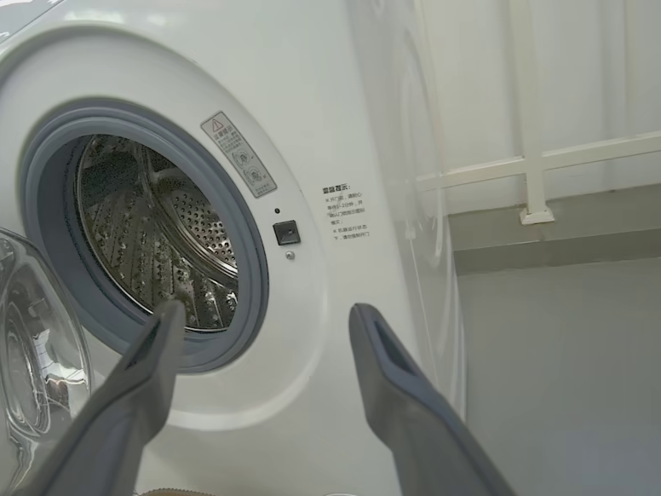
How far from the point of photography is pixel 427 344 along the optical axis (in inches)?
15.21

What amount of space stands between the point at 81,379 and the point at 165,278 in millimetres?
265

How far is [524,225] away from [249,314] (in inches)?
34.82

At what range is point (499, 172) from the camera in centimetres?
107.4

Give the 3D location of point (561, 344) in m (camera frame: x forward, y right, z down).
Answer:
(0.829, 0.409, 0.173)

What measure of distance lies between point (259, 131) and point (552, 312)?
808mm

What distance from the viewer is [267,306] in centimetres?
40.8

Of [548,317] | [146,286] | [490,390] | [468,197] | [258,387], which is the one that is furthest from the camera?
[468,197]

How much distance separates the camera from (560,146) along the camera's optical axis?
3.603ft

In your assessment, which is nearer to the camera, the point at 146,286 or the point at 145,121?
the point at 145,121

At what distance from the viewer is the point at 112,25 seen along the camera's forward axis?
0.980ft

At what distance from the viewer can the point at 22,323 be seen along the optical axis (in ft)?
1.045

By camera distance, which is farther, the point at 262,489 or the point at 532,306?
the point at 532,306

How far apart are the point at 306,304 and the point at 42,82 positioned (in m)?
0.325

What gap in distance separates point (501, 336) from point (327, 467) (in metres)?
0.529

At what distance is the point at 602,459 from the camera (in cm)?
60.8

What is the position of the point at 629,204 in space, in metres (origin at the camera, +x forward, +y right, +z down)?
(1.111, 0.702, -0.105)

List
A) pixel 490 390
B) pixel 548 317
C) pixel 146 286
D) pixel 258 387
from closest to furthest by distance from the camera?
1. pixel 258 387
2. pixel 146 286
3. pixel 490 390
4. pixel 548 317

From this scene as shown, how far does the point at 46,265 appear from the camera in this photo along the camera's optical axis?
14.08 inches

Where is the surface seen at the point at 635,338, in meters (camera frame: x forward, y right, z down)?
(0.807, 0.517, 0.156)

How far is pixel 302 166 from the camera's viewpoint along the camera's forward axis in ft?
1.024

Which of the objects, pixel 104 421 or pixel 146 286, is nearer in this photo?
pixel 104 421

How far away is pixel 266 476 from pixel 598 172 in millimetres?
1078
